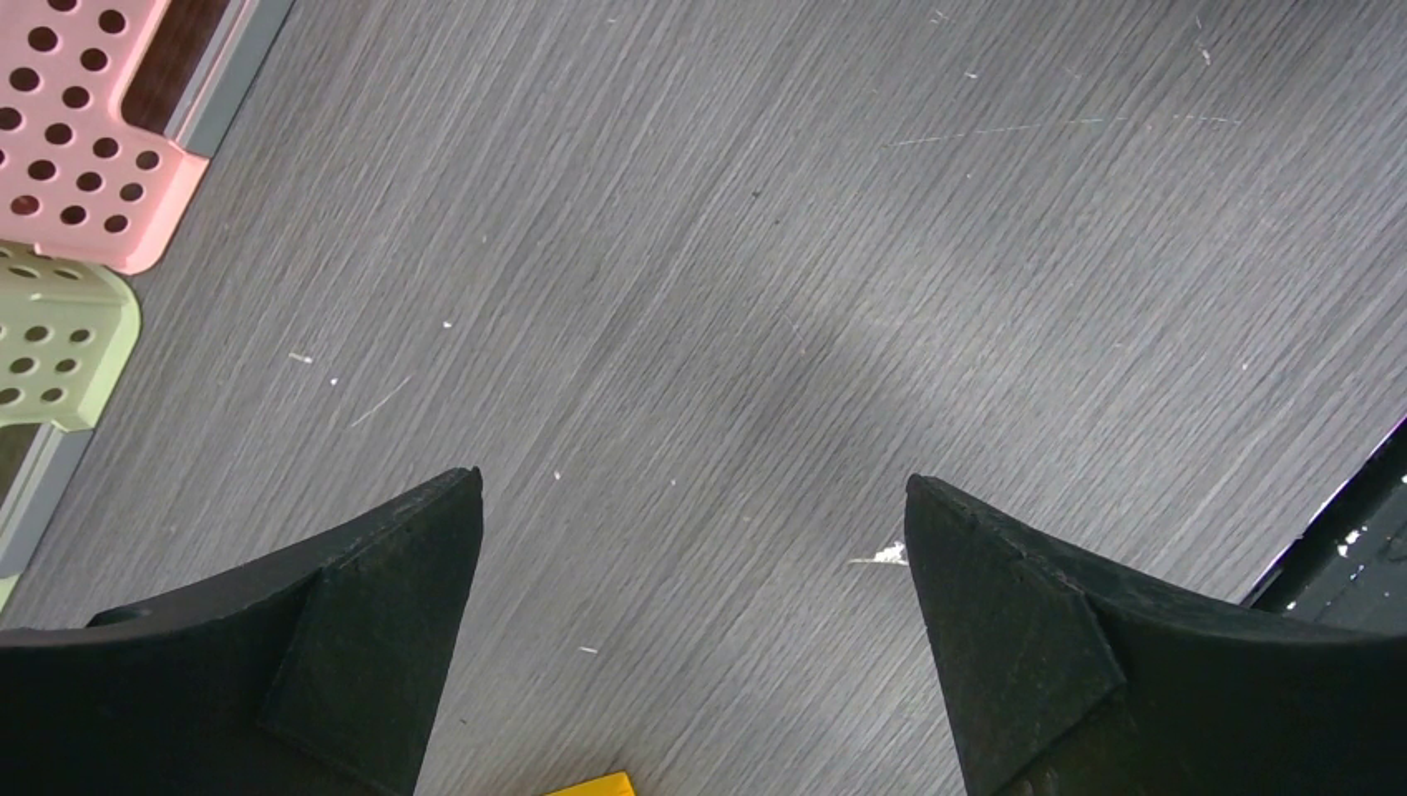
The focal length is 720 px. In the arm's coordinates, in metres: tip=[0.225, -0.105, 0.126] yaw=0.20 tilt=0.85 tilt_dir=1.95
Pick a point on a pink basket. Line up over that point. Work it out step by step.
Pink basket: pixel (100, 181)
Where the gripper would land: (757, 440)
Gap right in the image ~ -0.248 m
Gap up in the image ~ 0.098 m
Image right, in the arm's axes = (cos(yaw), sin(yaw)) = (cos(0.20), sin(0.20)) = (0.980, 0.199)
Image up, in the arm's axes = (-sin(yaw), cos(yaw)) = (-0.199, 0.980)
Move = gap right * image right + gap up * image up = -0.248 * (0.980, 0.199) + 0.098 * (-0.199, 0.980) = (-0.263, 0.047) m
New position = tip + move = (0.225, -0.105) + (-0.263, 0.047) = (-0.038, -0.058) m
Distance to move = sqrt((-0.263)**2 + 0.047**2) = 0.267 m
Lined up before the move (within 0.02 m)? 0.267 >= 0.02, so no
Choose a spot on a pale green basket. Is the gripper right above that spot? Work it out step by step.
Pale green basket: pixel (70, 315)
Where the gripper would land: (757, 440)
Gap right in the image ~ -0.273 m
Gap up in the image ~ 0.048 m
Image right, in the arm's axes = (cos(yaw), sin(yaw)) = (cos(0.20), sin(0.20)) = (0.980, 0.199)
Image up, in the arm's axes = (-sin(yaw), cos(yaw)) = (-0.199, 0.980)
Move = gap right * image right + gap up * image up = -0.273 * (0.980, 0.199) + 0.048 * (-0.199, 0.980) = (-0.277, -0.007) m
New position = tip + move = (0.225, -0.105) + (-0.277, -0.007) = (-0.052, -0.112) m
Distance to move = sqrt((-0.277)**2 + (-0.007)**2) = 0.277 m
Lined up (within 0.02 m)? 0.277 >= 0.02, so no
